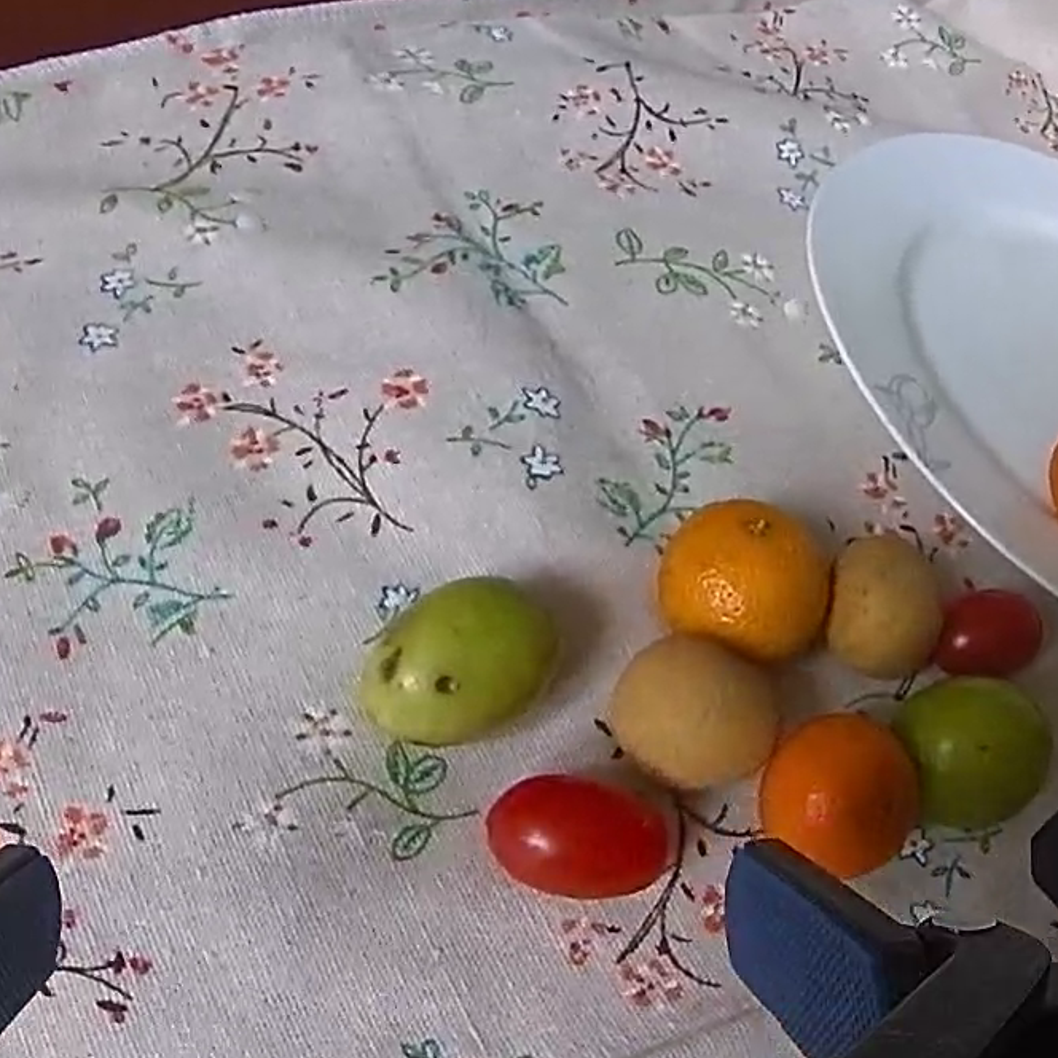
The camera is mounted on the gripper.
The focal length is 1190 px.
In the depth comparison of the green fruit at [459, 663] and the plate, the closer one is the green fruit.
In camera coordinates, the orange at [743, 569] has a depth of 217 millimeters.
The span of the green fruit at [459, 663] from edge to edge is 35 millimeters.
